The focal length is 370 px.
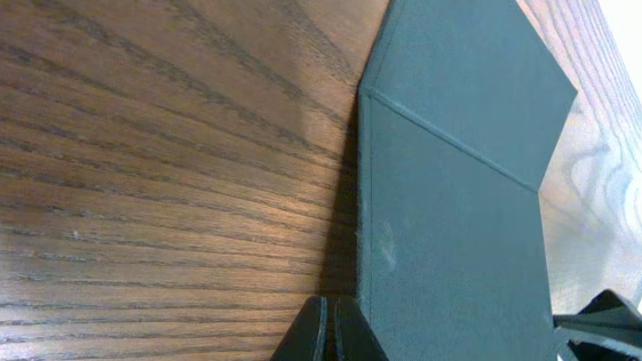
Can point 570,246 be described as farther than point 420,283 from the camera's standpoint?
Yes

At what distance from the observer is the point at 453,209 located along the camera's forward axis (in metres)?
0.183

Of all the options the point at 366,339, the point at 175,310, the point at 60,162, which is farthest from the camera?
the point at 175,310

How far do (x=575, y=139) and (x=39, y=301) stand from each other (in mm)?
352

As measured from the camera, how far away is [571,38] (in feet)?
0.802

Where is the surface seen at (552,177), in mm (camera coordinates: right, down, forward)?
(182, -2, 287)

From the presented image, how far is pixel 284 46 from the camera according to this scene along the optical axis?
11.7 centimetres

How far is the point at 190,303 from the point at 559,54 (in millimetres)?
260

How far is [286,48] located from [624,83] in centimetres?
37.6

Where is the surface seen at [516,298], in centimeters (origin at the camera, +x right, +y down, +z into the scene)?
(12.0, 7.2, 22.3)

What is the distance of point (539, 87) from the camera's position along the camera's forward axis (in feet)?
0.758

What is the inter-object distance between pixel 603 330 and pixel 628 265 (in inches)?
18.55

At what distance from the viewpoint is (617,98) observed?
1.122 ft

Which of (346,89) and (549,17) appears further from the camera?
(549,17)

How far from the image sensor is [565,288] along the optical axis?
0.397m

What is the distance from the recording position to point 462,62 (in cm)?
17.5

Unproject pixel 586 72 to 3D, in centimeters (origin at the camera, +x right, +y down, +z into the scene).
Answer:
(20.2, -8.2, 27.7)

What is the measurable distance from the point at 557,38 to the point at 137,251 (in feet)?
0.857

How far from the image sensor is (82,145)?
91 mm

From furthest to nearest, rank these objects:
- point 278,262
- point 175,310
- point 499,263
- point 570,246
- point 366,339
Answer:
1. point 570,246
2. point 499,263
3. point 278,262
4. point 175,310
5. point 366,339

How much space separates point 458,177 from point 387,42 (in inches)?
3.22

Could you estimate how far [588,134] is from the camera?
315 millimetres

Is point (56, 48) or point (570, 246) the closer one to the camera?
point (56, 48)
